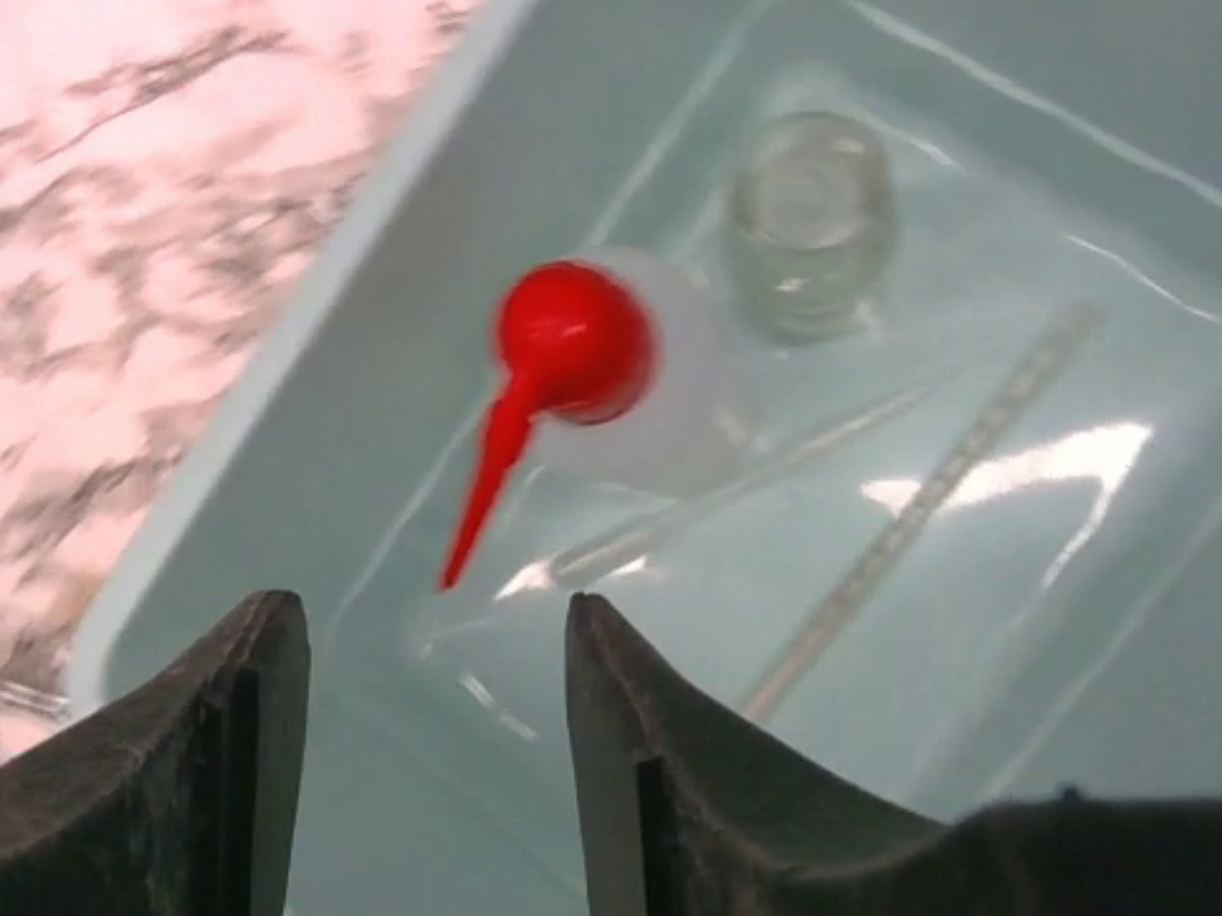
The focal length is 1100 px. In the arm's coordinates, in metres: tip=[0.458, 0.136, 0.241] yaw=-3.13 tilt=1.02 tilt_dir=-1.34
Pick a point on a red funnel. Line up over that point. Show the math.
Red funnel: pixel (557, 355)
Going straight down, the gripper lands at: (686, 600)
Offset right in the picture ≈ 0.000 m
Offset up in the picture ≈ 0.050 m
Picture right, in the arm's axes = (cos(yaw), sin(yaw)) = (cos(-3.13), sin(-3.13)) = (-1.000, -0.012)
Picture up, in the arm's axes = (-sin(yaw), cos(yaw)) = (0.012, -1.000)
Move = offset right · picture right + offset up · picture up = 0.000 · (-1.000, -0.012) + 0.050 · (0.012, -1.000) = (0.001, -0.050) m
Goal = tip + move = (0.458, 0.136) + (0.001, -0.050) = (0.459, 0.086) m
Length of the move = √(0.001² + (-0.050)²) = 0.050 m
Lined up before the move (within 0.02 m)? 0.050 ≥ 0.02, so no
